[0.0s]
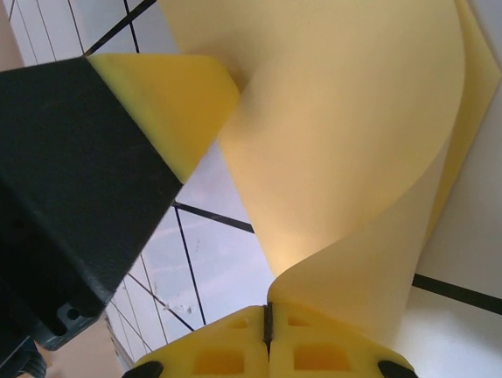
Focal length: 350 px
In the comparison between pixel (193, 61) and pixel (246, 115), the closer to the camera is pixel (193, 61).
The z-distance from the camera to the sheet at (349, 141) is 9.3 cm.
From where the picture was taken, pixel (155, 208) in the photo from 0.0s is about 8.5 cm away.
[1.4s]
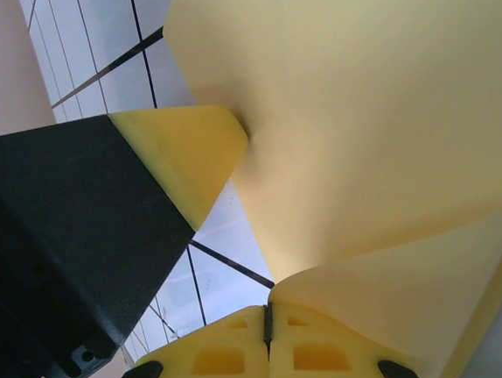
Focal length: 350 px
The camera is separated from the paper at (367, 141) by 7.7 cm.
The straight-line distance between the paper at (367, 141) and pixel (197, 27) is 7.8 cm.
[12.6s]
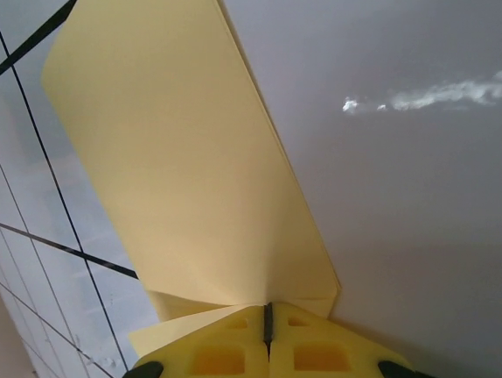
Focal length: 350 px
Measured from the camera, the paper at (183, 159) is 9.7 cm away.
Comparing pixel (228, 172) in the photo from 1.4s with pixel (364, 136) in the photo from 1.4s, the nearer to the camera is pixel (364, 136) in the photo from 1.4s.
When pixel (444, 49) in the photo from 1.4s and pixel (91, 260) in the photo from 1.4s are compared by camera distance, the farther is pixel (91, 260) in the photo from 1.4s.
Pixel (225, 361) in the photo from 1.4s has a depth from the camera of 7.1 cm.
